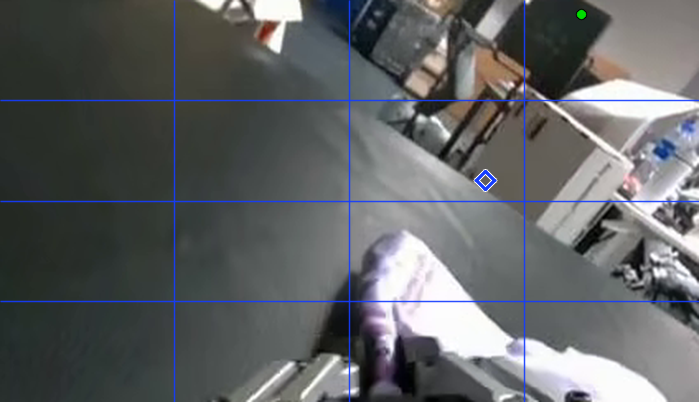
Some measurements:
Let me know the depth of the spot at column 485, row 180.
177.7 centimeters.
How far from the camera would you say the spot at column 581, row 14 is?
203.8 centimeters.
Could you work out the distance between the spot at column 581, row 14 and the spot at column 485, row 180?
81.0 centimeters.
